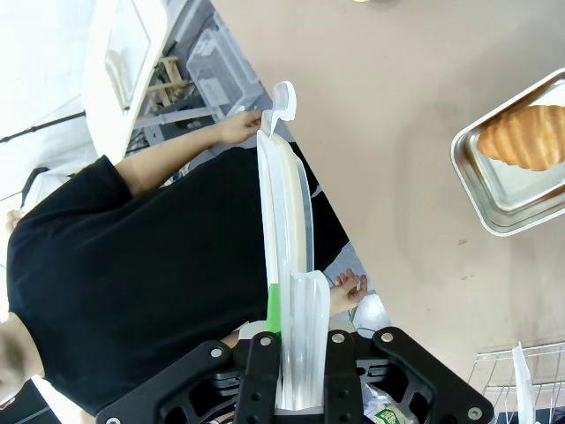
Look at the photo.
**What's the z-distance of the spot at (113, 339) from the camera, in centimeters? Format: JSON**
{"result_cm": 42.2}

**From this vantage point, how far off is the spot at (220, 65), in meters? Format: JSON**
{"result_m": 1.757}

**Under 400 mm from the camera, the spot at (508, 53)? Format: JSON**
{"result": true}

